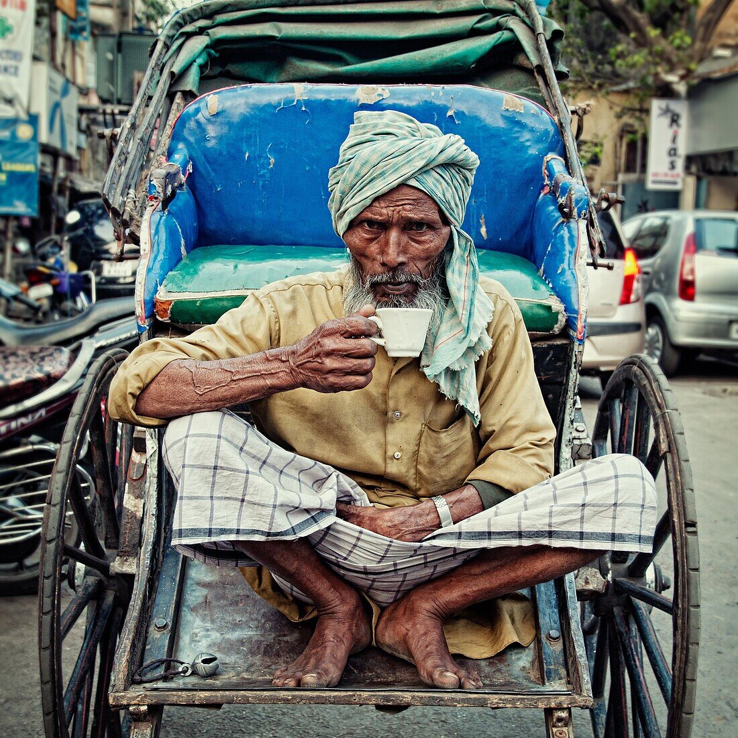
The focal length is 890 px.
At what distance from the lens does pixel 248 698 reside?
1930mm

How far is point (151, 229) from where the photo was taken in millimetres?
2793

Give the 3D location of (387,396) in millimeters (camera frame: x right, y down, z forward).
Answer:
(46, 70, 2230)

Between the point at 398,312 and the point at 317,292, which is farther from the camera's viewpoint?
the point at 317,292

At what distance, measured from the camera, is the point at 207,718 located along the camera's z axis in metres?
2.99

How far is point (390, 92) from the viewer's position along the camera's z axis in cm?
338

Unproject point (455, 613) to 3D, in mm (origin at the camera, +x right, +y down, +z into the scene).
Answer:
(214, 603, 2199)

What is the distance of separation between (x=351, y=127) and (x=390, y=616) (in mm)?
1235

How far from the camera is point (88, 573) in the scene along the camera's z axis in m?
2.58

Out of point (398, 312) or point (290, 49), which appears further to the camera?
point (290, 49)

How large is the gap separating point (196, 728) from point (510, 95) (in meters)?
2.51

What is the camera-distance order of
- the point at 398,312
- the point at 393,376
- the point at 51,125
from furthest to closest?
the point at 51,125 > the point at 393,376 > the point at 398,312

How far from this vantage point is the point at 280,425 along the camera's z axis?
2252mm

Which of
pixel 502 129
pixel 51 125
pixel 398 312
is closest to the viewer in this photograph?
pixel 398 312

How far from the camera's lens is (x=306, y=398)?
7.30ft

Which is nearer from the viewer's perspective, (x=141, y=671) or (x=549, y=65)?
(x=141, y=671)

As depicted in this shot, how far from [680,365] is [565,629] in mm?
7854

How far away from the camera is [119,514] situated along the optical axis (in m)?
2.93

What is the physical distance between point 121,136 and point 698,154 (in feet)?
50.0

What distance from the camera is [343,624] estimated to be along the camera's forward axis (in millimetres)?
2135

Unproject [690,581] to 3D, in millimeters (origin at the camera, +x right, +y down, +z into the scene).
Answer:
(676, 446, 1874)

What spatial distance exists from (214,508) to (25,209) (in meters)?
8.68

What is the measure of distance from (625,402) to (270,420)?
109 cm
